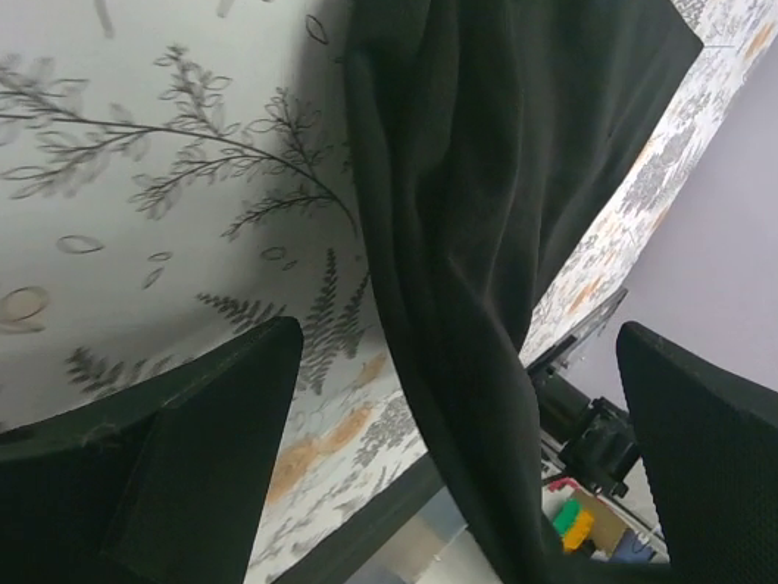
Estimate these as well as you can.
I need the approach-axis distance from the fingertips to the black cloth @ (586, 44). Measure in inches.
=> 4.6
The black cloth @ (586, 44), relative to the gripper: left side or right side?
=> right
